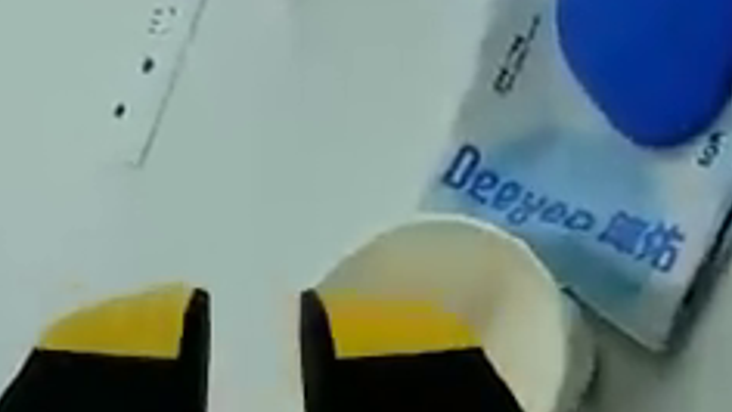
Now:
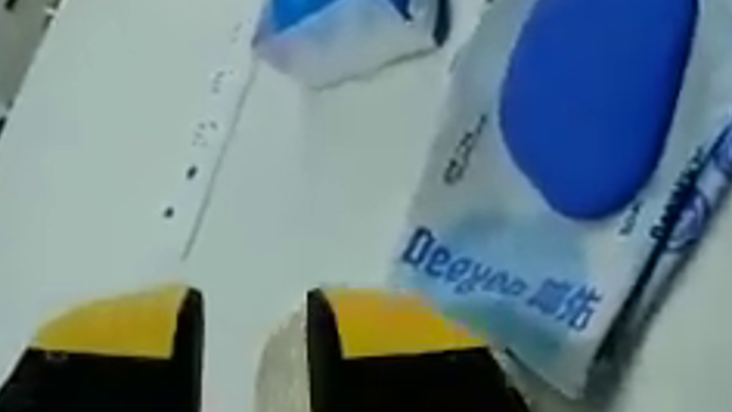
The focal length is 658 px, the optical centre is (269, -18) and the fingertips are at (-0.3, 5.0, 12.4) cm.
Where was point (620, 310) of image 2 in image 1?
[707, 251]
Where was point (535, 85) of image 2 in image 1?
out of view
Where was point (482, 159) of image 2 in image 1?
[535, 68]
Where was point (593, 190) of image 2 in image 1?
[665, 114]
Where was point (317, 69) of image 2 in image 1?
out of view
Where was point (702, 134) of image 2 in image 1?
out of view
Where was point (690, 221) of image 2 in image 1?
out of view
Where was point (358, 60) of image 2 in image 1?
out of view
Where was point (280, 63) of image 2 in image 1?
out of view
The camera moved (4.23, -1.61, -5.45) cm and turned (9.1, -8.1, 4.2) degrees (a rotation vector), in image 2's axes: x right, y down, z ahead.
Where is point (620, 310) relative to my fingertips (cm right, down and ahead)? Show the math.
In image 1: (707, 251)
Lens distortion: too large to triangulate
Depth ≈ 17.7 cm
Right of the camera ≈ 11.7 cm
Down from the camera ≈ 11.0 cm
Offset = (right, down, depth) - fingertips = (11.7, 11.0, 17.7) - (-0.3, 5.0, 12.4) = (12.0, 6.0, 5.3) cm
Between the fingers? no
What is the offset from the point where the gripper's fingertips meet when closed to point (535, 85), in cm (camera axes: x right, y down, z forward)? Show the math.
In image 1: out of view, so can't triangulate
Depth ≈ 25.3 cm
Right of the camera ≈ 10.9 cm
Down from the camera ≈ 4.2 cm
Offset = (right, down, depth) - fingertips = (10.9, 4.2, 25.3) - (-0.3, 5.0, 12.4) = (11.2, -0.8, 12.9) cm
Between the fingers? no
